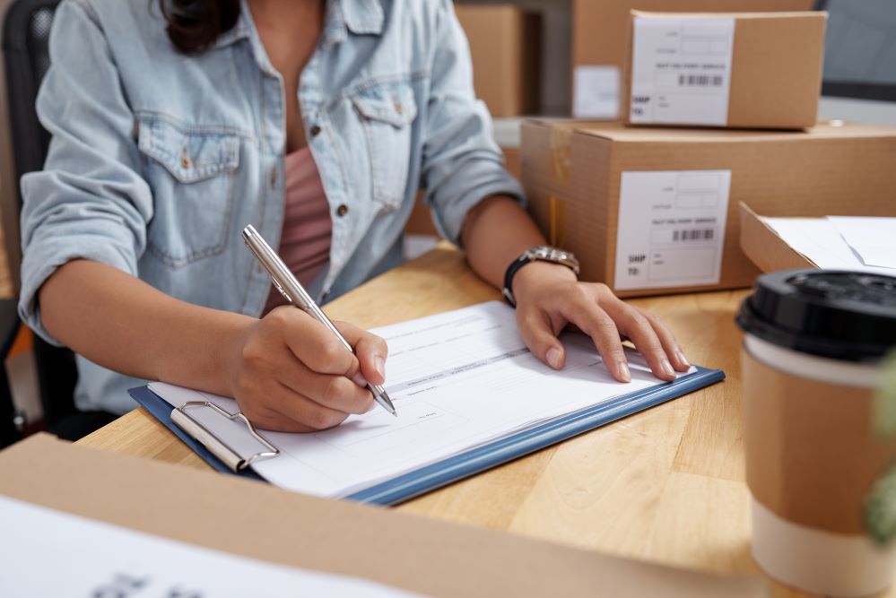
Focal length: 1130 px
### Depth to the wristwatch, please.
83.2 centimeters from the camera.

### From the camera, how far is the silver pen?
That's 64.5 centimeters.

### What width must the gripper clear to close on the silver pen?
Something like 1.0 centimeters.

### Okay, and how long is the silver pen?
Estimated 13.8 centimeters.

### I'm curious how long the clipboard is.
Around 30.1 centimeters long.

